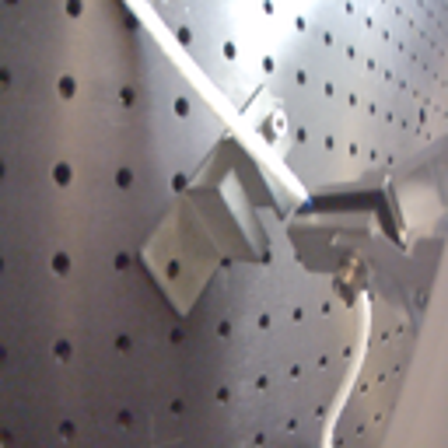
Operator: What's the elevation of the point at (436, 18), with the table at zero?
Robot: 0 millimeters
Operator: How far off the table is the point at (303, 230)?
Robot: 49 millimeters
